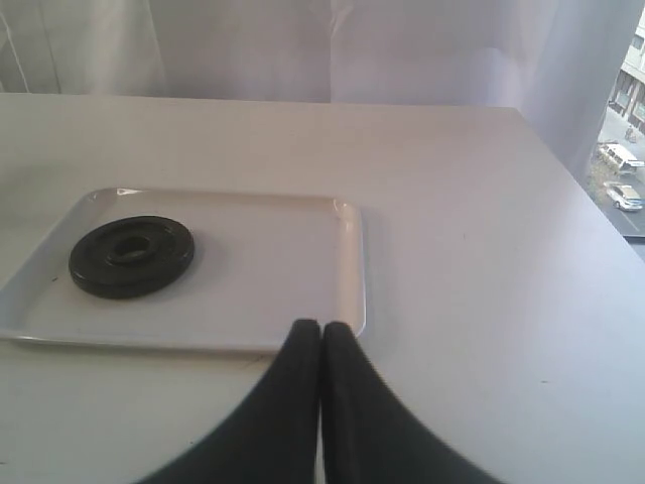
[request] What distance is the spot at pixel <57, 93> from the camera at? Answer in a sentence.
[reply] Its depth is about 70 centimetres.
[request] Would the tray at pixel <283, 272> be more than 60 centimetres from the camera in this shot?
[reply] No.
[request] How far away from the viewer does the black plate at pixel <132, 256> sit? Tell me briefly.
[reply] Looks like 34 centimetres.
